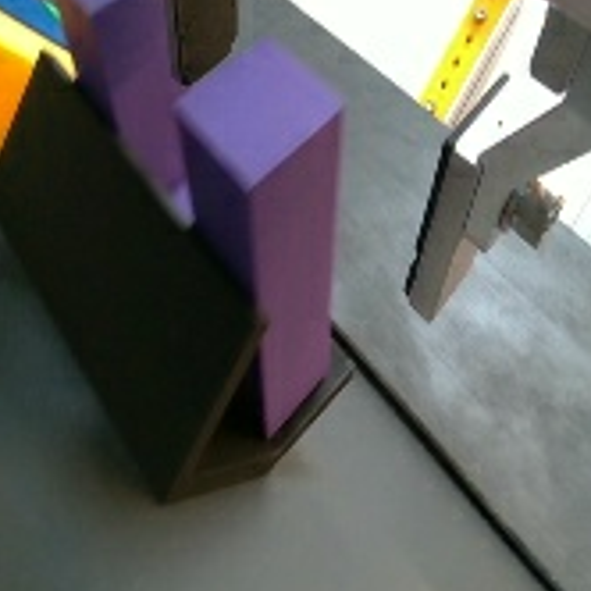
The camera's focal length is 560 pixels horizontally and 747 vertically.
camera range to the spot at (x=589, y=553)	323 mm.
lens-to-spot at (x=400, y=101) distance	503 mm.
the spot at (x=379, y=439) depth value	307 mm.
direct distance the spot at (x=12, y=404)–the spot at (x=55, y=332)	36 mm.
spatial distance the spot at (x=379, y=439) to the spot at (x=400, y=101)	278 mm.
